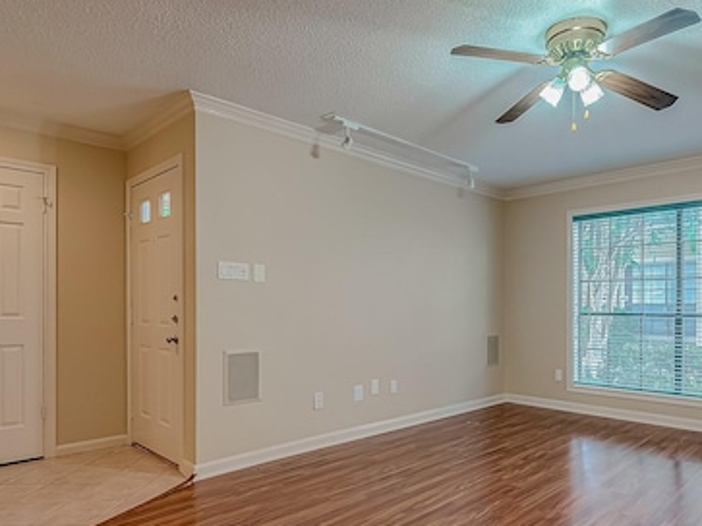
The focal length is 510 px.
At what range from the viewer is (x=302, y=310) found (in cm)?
413

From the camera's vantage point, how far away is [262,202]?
156 inches

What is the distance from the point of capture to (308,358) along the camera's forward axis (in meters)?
4.13

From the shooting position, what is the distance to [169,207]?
4.00m

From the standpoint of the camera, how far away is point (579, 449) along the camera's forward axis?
3.76 m

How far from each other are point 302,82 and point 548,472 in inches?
119

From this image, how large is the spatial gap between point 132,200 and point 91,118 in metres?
0.67

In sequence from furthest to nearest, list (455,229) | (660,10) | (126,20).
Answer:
(455,229) > (126,20) > (660,10)

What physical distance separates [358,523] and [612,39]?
8.80 ft

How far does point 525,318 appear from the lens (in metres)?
5.73

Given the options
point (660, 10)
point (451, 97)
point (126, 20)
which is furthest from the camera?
point (451, 97)

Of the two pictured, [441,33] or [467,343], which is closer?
[441,33]

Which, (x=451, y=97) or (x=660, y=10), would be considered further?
(x=451, y=97)

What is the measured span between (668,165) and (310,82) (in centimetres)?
348

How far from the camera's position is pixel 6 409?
402 cm

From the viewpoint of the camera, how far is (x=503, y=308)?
19.5ft

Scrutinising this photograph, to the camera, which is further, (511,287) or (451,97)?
(511,287)

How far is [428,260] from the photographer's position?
514cm

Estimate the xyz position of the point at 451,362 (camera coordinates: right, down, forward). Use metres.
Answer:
(1.09, 1.07, 5.28)

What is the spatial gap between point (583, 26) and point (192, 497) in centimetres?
335

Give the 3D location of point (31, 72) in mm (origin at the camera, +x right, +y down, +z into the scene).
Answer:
(-1804, -1078, 3394)

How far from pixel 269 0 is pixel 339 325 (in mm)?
2535

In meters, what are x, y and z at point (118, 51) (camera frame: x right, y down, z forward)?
(-1.20, -1.11, 3.06)
